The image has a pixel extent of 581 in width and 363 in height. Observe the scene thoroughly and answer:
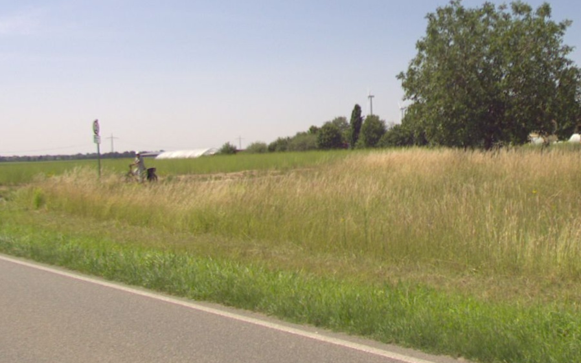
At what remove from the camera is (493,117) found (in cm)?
2960

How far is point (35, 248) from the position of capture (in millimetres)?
12159

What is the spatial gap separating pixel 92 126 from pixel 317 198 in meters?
16.9

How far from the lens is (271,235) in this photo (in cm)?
1273

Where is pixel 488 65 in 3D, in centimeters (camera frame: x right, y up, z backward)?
(933, 531, -2930)

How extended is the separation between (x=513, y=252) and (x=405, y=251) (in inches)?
70.9

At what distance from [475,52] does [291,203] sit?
16718 millimetres

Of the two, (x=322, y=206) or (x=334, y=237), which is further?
(x=322, y=206)

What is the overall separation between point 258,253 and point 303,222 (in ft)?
7.19

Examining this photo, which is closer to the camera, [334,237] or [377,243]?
[377,243]

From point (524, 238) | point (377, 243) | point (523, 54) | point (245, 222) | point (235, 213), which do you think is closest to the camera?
point (524, 238)

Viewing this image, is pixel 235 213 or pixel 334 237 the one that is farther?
pixel 235 213

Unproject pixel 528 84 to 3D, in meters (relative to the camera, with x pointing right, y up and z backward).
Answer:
(10.86, 4.32, -28.14)

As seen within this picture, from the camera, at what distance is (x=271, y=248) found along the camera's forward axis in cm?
1191

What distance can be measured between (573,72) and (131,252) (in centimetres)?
2587

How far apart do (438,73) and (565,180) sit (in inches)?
720

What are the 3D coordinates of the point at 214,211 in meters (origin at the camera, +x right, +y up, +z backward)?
(-1.64, -0.65, -14.97)

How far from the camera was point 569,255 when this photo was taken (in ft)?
26.2

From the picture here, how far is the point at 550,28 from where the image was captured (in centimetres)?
2702

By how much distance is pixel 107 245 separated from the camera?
490 inches

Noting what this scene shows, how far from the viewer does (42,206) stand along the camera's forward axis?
75.5 ft

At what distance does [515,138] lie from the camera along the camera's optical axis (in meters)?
28.5

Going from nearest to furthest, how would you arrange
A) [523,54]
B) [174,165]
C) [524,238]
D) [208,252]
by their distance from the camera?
1. [524,238]
2. [208,252]
3. [523,54]
4. [174,165]
